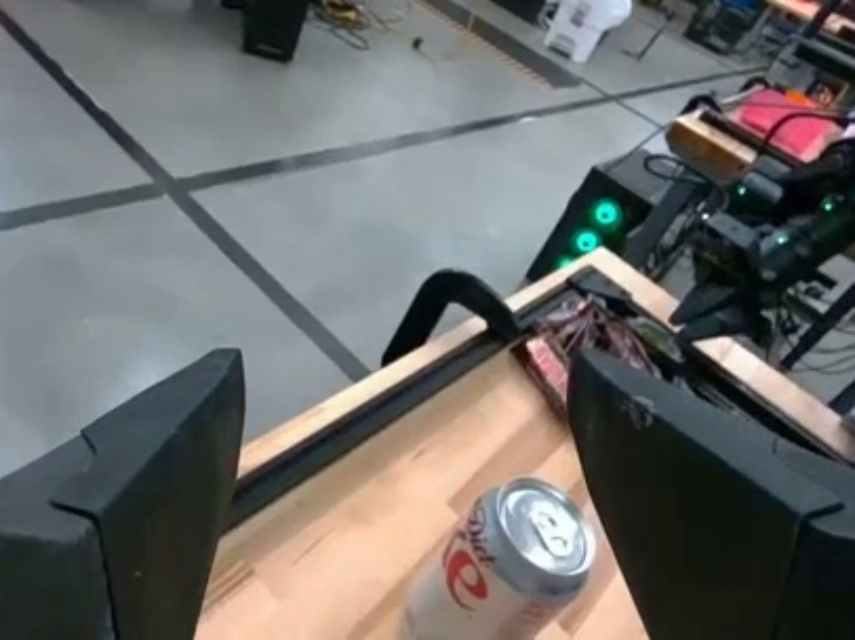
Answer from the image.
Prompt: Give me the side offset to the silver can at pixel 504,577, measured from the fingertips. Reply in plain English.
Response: Lining my fingers up with the silver can at pixel 504,577 takes a sideways move of 2.5 in to the right.

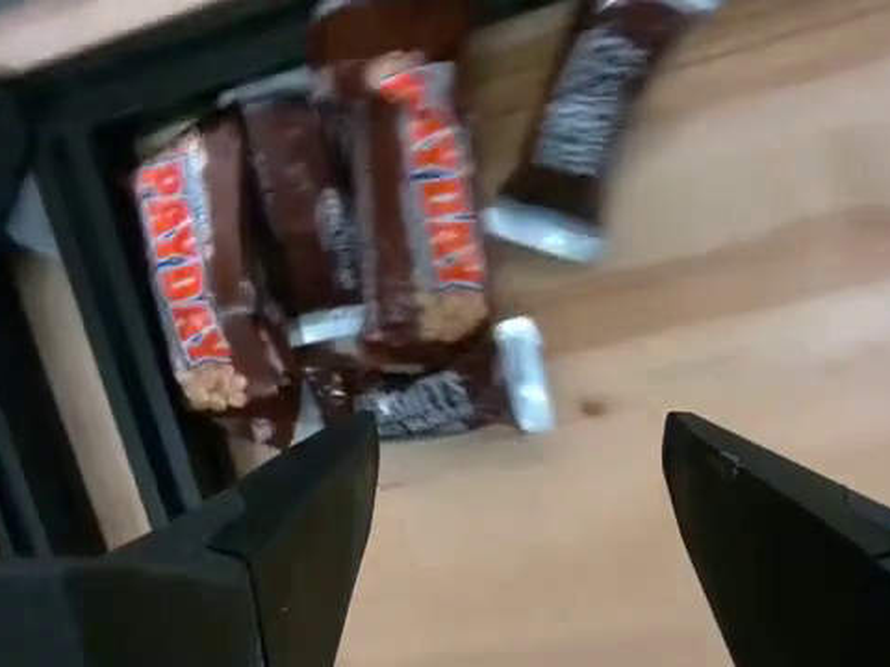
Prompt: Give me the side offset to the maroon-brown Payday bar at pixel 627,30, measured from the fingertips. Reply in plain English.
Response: Lining my fingers up with the maroon-brown Payday bar at pixel 627,30 takes a sideways move of 1.2 in to the right.

